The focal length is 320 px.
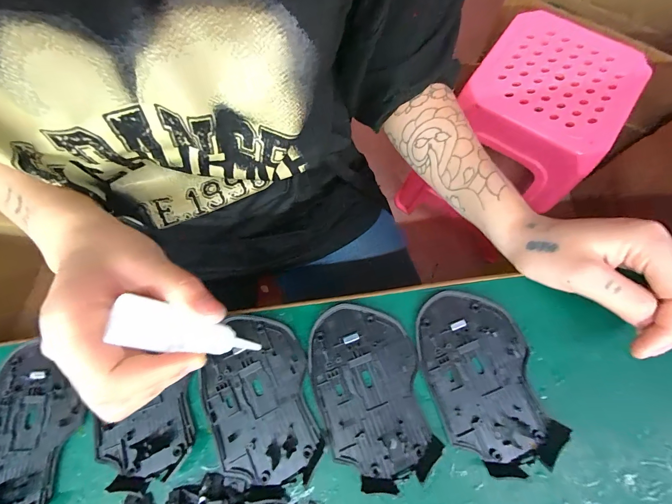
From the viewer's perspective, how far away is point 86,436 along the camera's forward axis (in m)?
0.216

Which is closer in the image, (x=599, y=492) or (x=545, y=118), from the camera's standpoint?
(x=599, y=492)

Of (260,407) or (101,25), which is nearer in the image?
(101,25)

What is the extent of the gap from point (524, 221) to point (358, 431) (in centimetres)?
19.8

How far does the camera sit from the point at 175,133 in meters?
0.234

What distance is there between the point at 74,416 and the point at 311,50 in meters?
0.292

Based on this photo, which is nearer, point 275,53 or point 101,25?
point 101,25

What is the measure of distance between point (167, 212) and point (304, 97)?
0.528 feet

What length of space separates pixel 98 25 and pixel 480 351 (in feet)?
0.970

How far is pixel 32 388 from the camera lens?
0.224 meters

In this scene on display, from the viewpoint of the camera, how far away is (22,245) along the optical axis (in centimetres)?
103.6

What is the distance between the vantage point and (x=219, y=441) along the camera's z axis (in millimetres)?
211

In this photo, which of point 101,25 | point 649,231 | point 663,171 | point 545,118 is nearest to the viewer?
point 101,25

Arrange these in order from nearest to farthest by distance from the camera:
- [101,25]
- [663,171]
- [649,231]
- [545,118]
1. [101,25]
2. [649,231]
3. [545,118]
4. [663,171]

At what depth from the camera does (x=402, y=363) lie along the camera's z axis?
8.80 inches

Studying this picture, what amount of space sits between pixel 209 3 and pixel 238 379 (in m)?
0.227

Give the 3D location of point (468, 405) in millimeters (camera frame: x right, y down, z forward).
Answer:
(90, 104, 214)

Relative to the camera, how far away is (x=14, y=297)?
0.968 meters

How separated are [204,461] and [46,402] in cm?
12.2

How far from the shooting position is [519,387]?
21.5cm

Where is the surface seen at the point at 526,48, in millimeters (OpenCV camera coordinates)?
(390, -417, 647)

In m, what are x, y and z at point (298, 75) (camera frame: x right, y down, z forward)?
(-0.025, -0.117, 0.208)

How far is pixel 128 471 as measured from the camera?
20.5 cm
